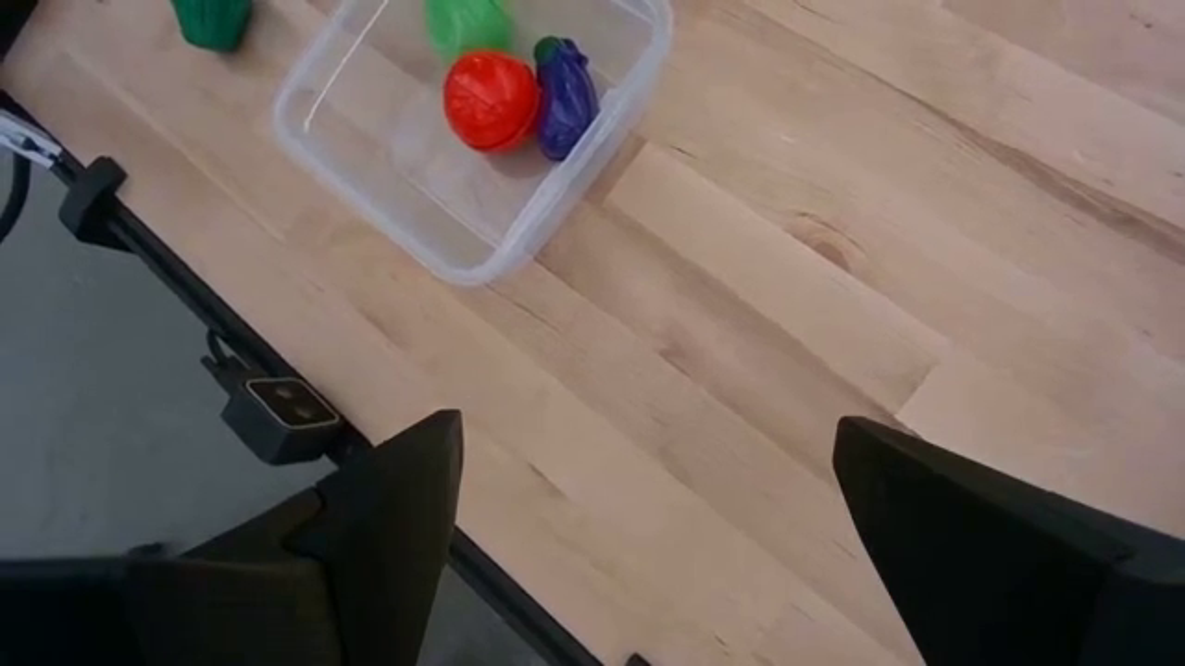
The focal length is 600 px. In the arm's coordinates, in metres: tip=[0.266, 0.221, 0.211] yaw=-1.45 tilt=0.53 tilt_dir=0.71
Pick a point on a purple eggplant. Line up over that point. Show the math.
Purple eggplant: pixel (569, 108)
Going straight down, the gripper lands at: (734, 400)
Error right in the picture ≈ -0.082 m
Error up in the picture ≈ 0.155 m
Picture right, in the arm's axes = (cos(yaw), sin(yaw)) = (cos(-1.45), sin(-1.45)) = (0.121, -0.993)
Picture up, in the arm's axes = (-sin(yaw), cos(yaw)) = (0.993, 0.121)
Move = error right × picture right + error up × picture up = -0.082 × (0.121, -0.993) + 0.155 × (0.993, 0.121) = (0.144, 0.100) m
Goal = tip + move = (0.266, 0.221) + (0.144, 0.100) = (0.410, 0.321) m
Length of the move = √(0.144² + 0.100²) = 0.175 m
Lined up before moving (within 0.02 m)? 0.175 ≥ 0.02, so no
